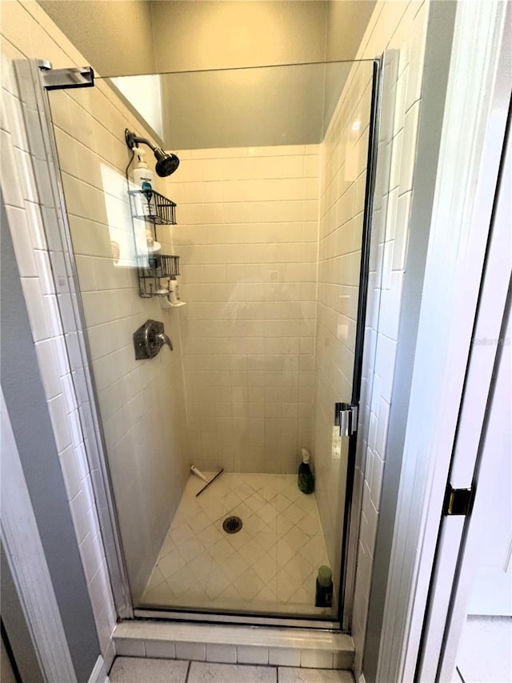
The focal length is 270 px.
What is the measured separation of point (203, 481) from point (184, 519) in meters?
0.28

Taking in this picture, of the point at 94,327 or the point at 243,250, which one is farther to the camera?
the point at 243,250

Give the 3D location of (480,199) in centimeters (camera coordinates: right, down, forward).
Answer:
(35, -22, 42)

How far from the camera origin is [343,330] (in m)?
1.06

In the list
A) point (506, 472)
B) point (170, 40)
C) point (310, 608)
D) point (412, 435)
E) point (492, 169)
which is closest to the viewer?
point (492, 169)

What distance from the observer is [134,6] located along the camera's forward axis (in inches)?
47.1

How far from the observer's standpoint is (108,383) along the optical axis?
1009mm

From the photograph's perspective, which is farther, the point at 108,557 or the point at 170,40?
the point at 170,40

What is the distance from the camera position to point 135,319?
1.21 metres

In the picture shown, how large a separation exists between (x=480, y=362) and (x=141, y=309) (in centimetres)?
123

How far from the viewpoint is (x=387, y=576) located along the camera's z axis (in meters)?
0.71

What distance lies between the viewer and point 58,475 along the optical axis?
78cm

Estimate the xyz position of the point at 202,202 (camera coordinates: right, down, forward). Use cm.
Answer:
(-31, -80, 155)

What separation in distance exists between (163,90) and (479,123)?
1.42m

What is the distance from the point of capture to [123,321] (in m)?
1.12

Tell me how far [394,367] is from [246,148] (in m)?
1.44

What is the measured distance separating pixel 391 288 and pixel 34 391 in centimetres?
94

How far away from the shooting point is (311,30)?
4.39 feet

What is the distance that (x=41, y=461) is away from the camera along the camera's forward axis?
2.34ft

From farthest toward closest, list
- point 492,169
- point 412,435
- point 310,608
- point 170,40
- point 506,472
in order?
1. point 170,40
2. point 310,608
3. point 506,472
4. point 412,435
5. point 492,169

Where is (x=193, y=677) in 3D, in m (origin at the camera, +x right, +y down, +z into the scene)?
(-0.23, 1.21, 0.97)

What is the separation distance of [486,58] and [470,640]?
5.84ft

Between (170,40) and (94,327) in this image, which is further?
(170,40)
